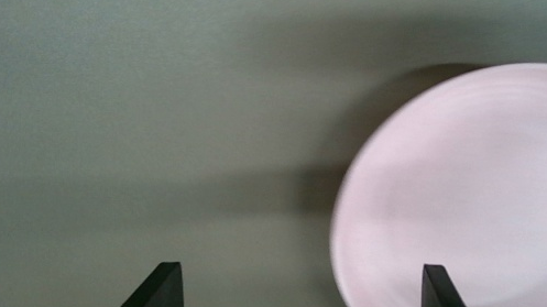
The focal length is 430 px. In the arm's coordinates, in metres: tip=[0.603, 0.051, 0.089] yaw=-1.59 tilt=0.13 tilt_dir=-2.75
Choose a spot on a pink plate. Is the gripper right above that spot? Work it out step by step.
Pink plate: at (511, 201)
Going straight down, the gripper lands at: (302, 201)
Error right in the image ≈ 0.127 m
Error up in the image ≈ -0.005 m
Image right, in the arm's axes = (cos(yaw), sin(yaw)) = (cos(-1.59), sin(-1.59)) = (-0.019, -1.000)
Image up, in the arm's axes = (-sin(yaw), cos(yaw)) = (1.000, -0.019)
Move = error right × image right + error up × image up = 0.127 × (-0.019, -1.000) + (-0.005) × (1.000, -0.019) = (-0.007, -0.127) m
Goal = tip + move = (0.603, 0.051) + (-0.007, -0.127) = (0.596, -0.076) m
Distance to move = √((-0.007)² + (-0.127)²) = 0.127 m
Lined up (within 0.02 m)? 0.127 ≥ 0.02, so no
